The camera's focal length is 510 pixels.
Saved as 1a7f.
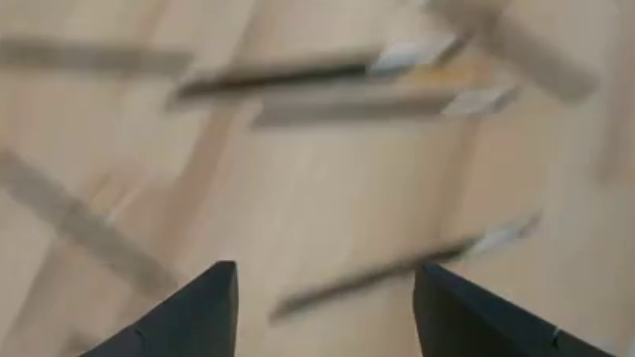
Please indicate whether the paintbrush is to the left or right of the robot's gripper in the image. right
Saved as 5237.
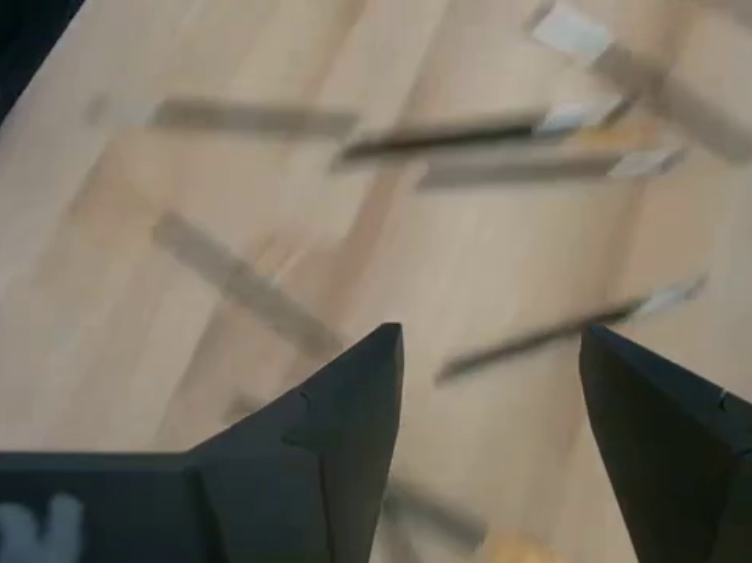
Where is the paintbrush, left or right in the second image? right
